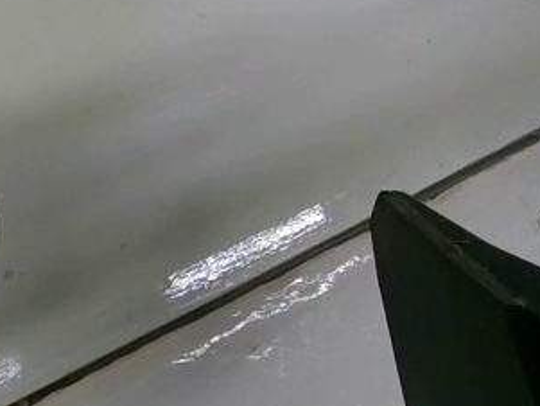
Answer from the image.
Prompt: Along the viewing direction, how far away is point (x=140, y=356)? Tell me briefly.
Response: Roughly 0.278 metres from the viewpoint.

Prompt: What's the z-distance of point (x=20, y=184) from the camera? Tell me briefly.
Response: 0.249 metres from the camera.

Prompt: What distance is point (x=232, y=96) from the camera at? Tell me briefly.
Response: Close to 0.288 metres.

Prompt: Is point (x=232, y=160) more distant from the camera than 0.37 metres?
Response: no

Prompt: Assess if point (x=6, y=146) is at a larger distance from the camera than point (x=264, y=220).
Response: no

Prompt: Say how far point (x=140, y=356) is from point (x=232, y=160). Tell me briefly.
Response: Close to 0.085 metres.

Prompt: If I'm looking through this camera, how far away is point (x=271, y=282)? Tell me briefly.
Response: Around 0.304 metres.

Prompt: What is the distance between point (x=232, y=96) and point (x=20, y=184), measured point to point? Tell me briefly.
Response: I get 0.092 metres.

